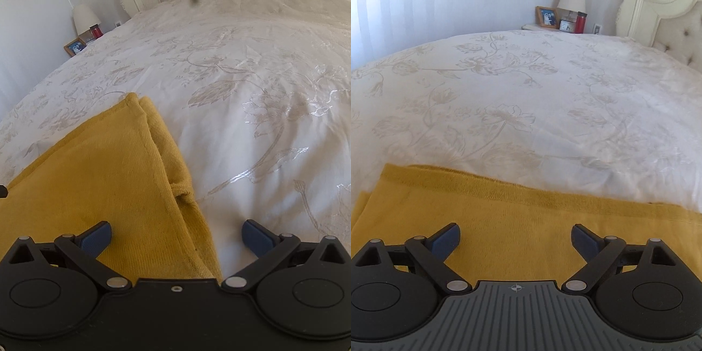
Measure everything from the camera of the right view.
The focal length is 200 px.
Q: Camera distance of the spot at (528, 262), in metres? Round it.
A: about 0.14 m
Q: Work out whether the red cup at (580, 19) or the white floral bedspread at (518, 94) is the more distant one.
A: the red cup
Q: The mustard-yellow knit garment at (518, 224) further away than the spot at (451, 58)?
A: no
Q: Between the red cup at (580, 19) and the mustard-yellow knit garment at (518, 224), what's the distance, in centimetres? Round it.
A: about 131 cm
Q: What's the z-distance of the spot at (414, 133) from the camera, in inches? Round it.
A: about 9 in
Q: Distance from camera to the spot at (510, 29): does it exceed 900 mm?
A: yes
